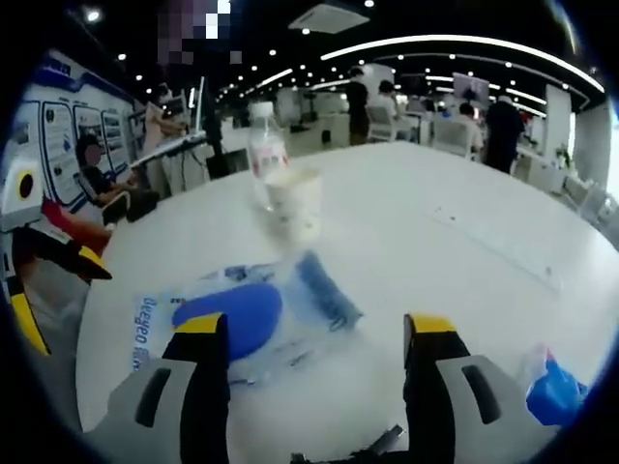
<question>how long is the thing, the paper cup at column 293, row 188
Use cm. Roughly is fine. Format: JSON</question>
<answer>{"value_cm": 10}</answer>
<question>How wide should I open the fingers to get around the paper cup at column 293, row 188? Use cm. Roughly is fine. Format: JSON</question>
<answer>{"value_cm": 6}</answer>
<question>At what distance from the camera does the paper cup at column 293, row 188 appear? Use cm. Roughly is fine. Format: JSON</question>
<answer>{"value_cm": 22}</answer>
